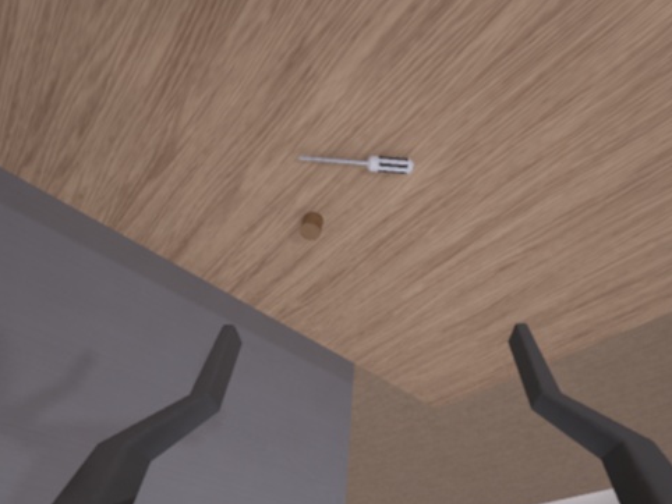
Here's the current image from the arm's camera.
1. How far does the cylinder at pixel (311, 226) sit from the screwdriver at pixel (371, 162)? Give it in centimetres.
9.1
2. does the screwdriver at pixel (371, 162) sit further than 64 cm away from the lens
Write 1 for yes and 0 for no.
0
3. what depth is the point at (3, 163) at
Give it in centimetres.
38.2
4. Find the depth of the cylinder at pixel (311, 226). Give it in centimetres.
36.5
